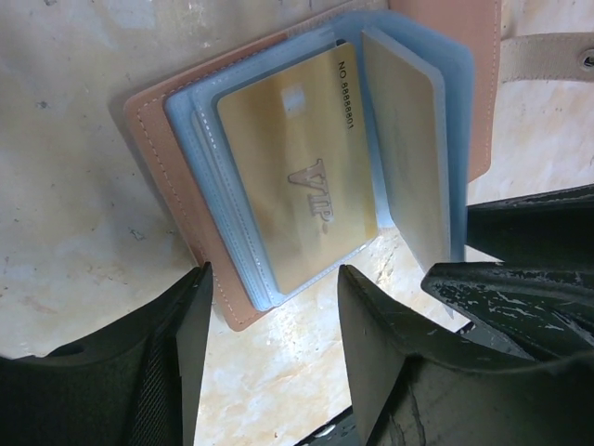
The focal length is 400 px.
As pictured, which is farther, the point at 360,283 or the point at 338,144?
the point at 338,144

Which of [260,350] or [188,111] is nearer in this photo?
[188,111]

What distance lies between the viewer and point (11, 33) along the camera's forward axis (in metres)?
0.095

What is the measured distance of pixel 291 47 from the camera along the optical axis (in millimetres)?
129

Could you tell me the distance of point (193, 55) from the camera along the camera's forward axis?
0.121 metres

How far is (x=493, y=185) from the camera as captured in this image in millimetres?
241

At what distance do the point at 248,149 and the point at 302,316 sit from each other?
10.0cm

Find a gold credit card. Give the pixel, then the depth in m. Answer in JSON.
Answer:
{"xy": [295, 177], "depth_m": 0.145}

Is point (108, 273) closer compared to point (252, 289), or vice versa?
point (108, 273)

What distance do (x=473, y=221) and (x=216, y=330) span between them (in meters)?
0.111

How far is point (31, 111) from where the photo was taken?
104mm

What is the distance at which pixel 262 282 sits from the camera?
16.0 centimetres

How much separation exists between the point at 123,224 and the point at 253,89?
0.202ft

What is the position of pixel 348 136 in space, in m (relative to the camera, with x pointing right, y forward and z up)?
(0.019, 0.149, 0.032)

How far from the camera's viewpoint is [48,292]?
127mm

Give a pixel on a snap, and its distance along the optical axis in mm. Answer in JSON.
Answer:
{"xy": [593, 59], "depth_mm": 181}

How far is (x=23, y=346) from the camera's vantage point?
0.129 m

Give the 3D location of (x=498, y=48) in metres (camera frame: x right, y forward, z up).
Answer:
(0.092, 0.188, 0.080)

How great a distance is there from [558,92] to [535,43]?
0.059 m
